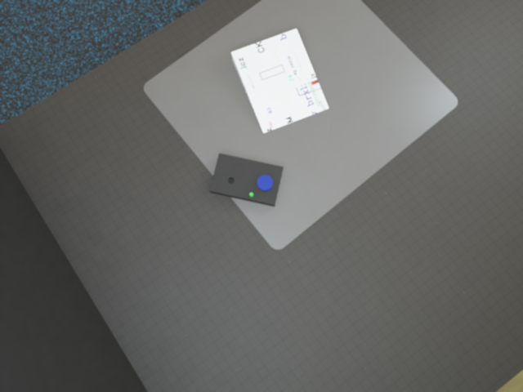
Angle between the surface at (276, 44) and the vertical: 80°
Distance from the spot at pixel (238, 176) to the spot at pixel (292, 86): 21 cm
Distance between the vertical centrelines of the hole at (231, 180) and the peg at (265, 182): 6 cm
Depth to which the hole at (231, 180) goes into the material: 1 cm
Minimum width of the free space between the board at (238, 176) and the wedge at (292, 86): 6 cm
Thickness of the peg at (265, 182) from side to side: 3 cm
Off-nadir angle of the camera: 13°
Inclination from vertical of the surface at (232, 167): 90°
